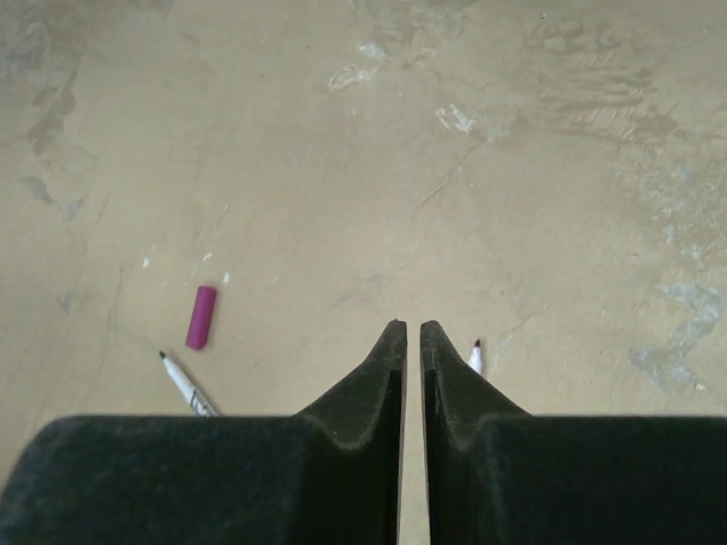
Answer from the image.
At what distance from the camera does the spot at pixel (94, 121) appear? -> 397 millimeters
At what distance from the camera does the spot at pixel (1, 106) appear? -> 439 millimeters
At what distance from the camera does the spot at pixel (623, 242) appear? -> 241 millimeters
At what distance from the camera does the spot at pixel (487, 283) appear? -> 270 millimeters
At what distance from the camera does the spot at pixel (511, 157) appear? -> 266 millimeters
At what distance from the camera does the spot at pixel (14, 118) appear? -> 433 millimeters
